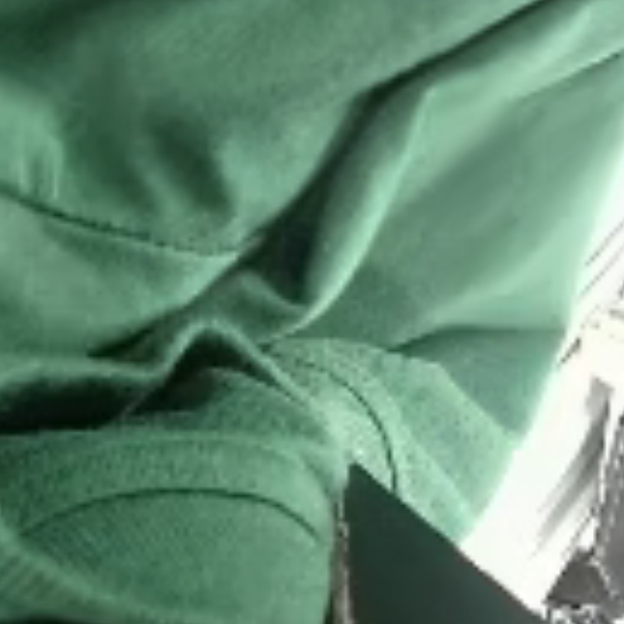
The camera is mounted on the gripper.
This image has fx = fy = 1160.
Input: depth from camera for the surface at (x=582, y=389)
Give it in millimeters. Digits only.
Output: 509
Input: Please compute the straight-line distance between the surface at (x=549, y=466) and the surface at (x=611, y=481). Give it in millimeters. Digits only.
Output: 84
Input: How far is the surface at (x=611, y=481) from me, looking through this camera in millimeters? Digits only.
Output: 570
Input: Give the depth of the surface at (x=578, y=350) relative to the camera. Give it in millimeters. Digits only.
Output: 475
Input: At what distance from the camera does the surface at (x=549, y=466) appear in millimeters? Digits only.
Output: 501
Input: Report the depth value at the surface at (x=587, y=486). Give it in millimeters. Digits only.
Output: 563
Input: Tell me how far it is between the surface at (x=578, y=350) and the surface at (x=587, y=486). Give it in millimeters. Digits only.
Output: 115
